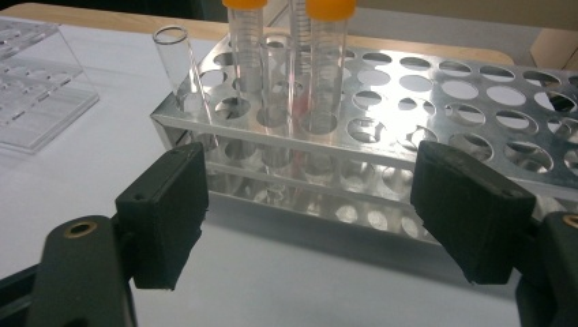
how far away is the spot at pixel (436, 247) from the camera in this shot
I need it in centimeters. Answer: 18.0 centimetres
The spot at pixel (296, 190) is how far from the spot at pixel (345, 71) (centimeters)? Answer: 7.7 centimetres
Checking: how far is the spot at pixel (434, 311) from my camera right now (centimeters)? Answer: 15.6 centimetres
please estimate depth for the spot at pixel (270, 304)
I need it in centimeters. Answer: 16.0 centimetres
Distance of the spot at pixel (296, 190) from the lens (centimeters)? Answer: 18.0 centimetres
How far from the camera would you say the spot at pixel (440, 225) is (centimeters)? Answer: 8.9 centimetres
